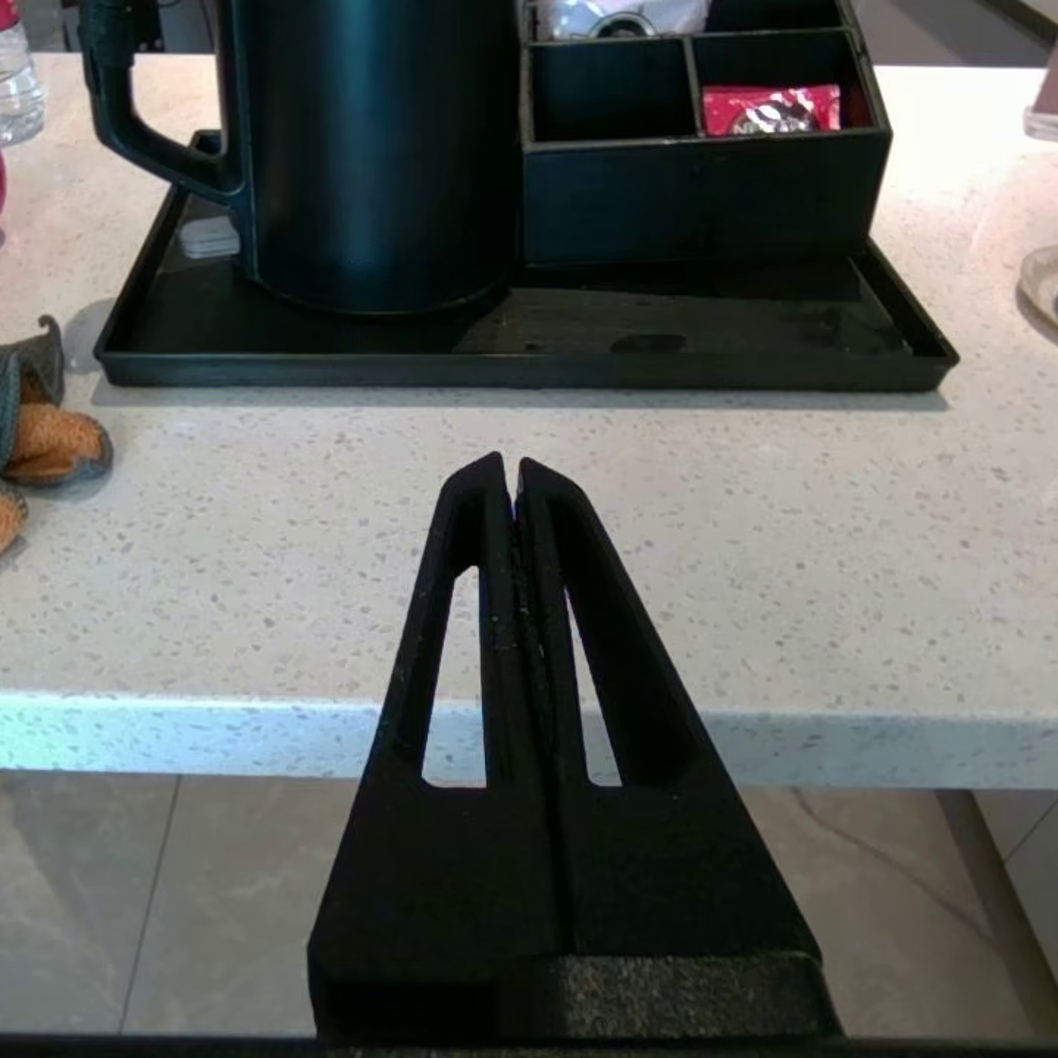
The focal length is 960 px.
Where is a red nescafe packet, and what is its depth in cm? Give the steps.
Pixel: (797, 105)
Opposite edges: (704, 111), (841, 109)
Size in the image = √((841 − 704)² + (111 − 109)²) = 137 px
Actual size ≈ 6.5 cm
Distance = focal length × actual size ÷ size in the image = 960 × 6.5 ÷ 137 = 45.5 cm
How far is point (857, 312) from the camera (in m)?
0.448
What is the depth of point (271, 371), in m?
0.400
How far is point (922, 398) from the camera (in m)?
0.406
